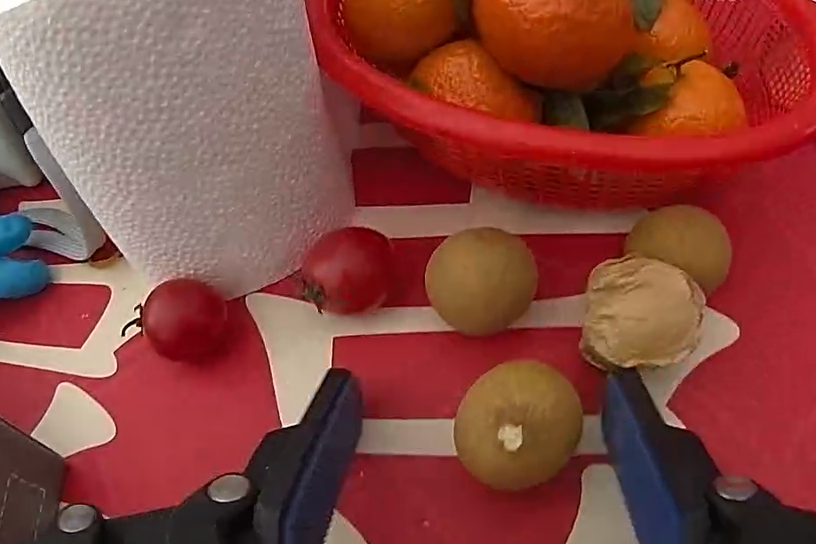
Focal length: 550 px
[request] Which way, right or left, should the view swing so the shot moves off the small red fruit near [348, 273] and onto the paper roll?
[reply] Left.
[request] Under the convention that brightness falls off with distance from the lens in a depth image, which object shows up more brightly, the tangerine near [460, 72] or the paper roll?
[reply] The paper roll.
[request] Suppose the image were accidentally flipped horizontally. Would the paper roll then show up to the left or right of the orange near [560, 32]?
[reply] Right.
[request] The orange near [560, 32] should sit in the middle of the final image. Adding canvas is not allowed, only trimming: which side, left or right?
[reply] Left.
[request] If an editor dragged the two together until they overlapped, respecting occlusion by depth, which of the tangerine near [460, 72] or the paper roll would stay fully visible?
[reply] The paper roll.
